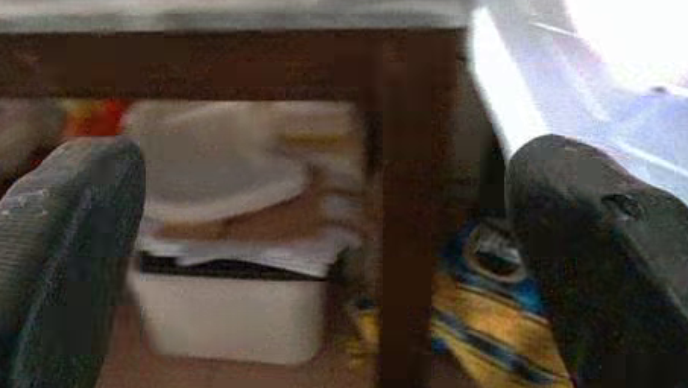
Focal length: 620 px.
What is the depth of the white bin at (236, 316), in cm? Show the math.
Physical size ≈ 29.4 cm
Endpoints: (139, 305), (322, 326)
Apparent size = sqrt((322 - 139)^2 + (326 - 305)^2) = 184 px
Distance = focal length * physical size / apparent size = 620 * 29.4 / 184 = 99.1 cm
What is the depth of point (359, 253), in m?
0.937
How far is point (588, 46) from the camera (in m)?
0.371
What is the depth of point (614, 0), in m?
0.297
